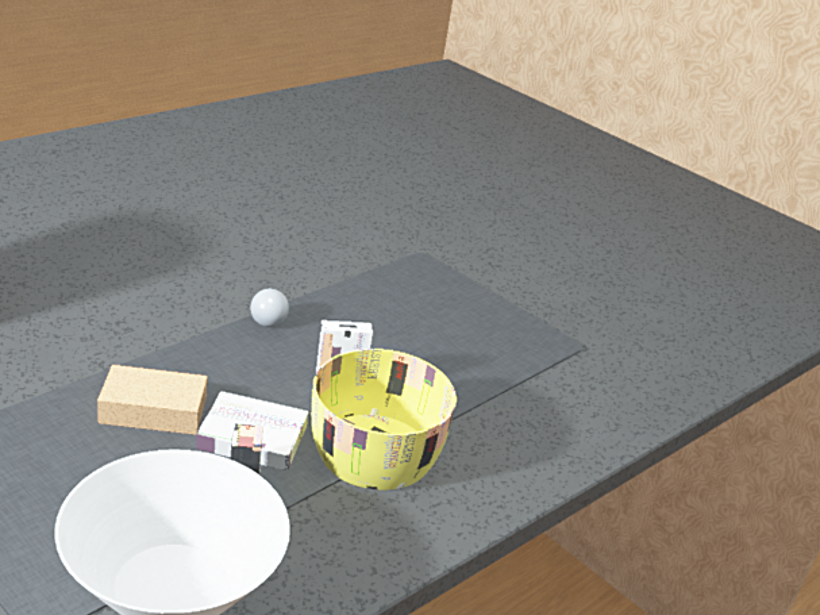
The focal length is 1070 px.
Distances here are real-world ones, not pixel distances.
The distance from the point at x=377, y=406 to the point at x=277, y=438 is 11.6 centimeters.
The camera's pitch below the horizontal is 31 deg.
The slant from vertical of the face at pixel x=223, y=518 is 32 deg.
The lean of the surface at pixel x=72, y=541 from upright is 31 deg.
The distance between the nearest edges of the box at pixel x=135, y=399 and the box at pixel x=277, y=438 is 0.6 centimeters.
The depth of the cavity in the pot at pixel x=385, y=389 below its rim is 6.8 centimeters.
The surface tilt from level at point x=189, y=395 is 0 deg.
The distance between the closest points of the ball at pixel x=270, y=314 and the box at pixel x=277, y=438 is 13.4 centimeters.
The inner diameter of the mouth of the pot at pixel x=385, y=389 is 12.2 centimeters.
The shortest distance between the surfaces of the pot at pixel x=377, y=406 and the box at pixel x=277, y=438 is 1.0 centimeters.
